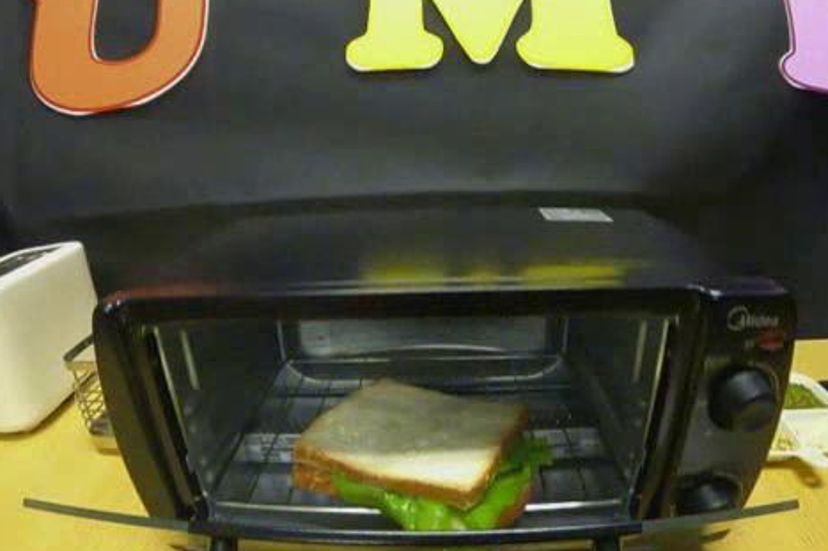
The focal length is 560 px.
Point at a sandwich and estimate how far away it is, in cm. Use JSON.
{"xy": [422, 454], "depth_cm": 27.6}
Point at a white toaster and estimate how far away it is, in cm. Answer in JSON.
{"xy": [6, 312], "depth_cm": 39.4}
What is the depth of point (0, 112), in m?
0.52
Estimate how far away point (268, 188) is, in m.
0.59
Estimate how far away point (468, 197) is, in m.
0.60
